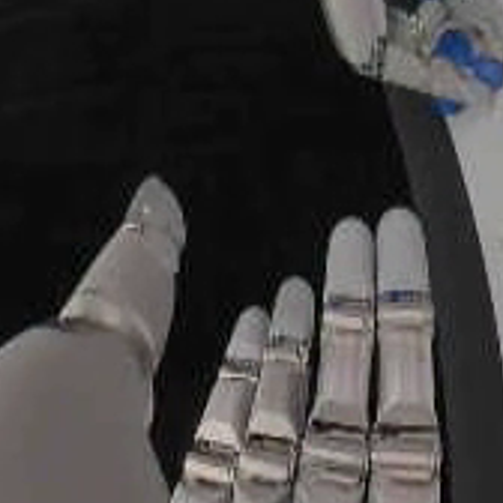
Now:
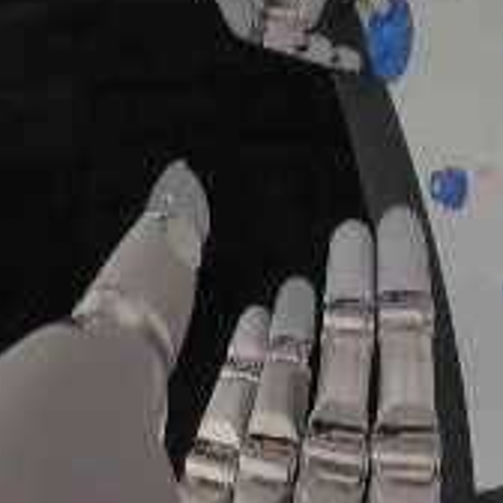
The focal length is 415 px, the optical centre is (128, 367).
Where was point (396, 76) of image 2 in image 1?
[456, 115]
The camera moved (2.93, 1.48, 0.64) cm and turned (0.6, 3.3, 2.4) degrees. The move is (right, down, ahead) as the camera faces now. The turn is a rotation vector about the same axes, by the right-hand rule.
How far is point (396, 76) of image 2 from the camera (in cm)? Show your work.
In image 1: (456, 115)
Lens distortion: too large to triangulate
Depth by eye ~ 25.3 cm
